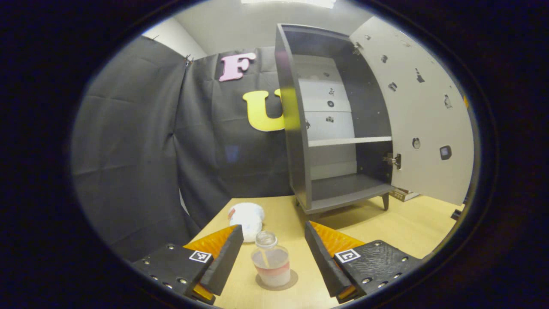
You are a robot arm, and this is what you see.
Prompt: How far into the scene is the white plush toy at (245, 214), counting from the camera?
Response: ~44.5 centimetres

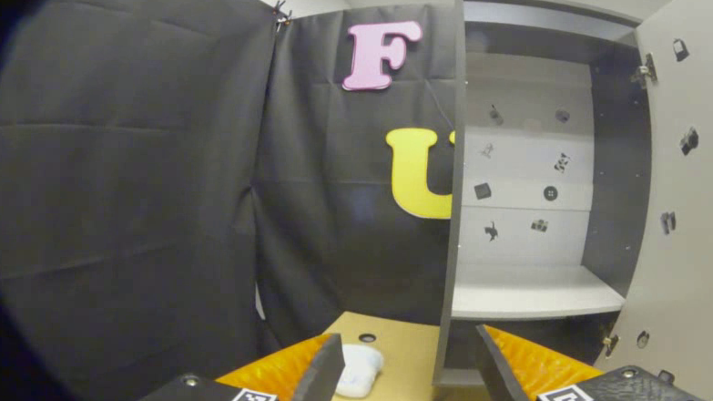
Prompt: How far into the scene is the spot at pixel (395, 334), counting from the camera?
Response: ~93.1 centimetres

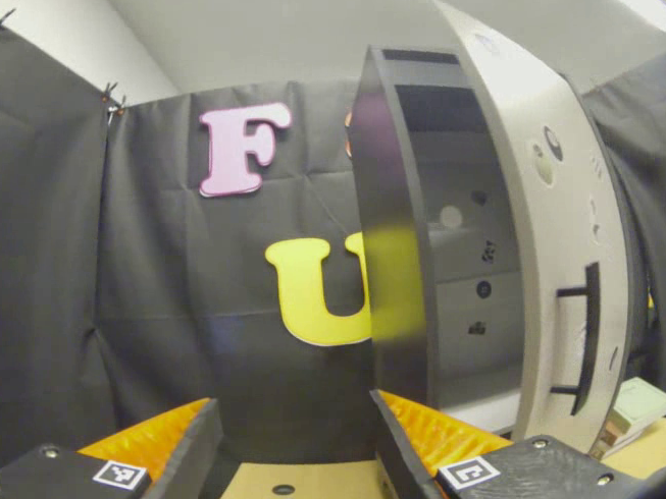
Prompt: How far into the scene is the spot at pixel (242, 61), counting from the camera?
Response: ~215.1 centimetres

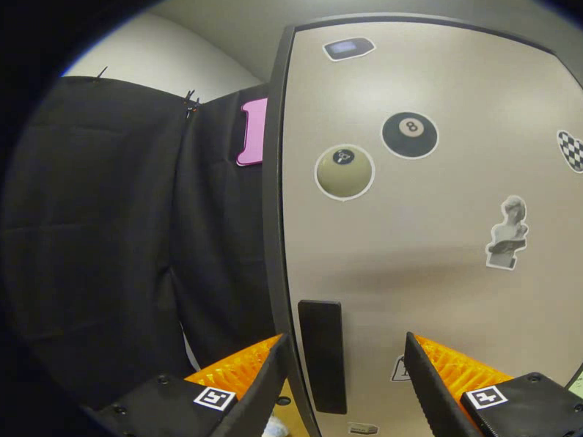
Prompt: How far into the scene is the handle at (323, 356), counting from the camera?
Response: ~17.1 centimetres

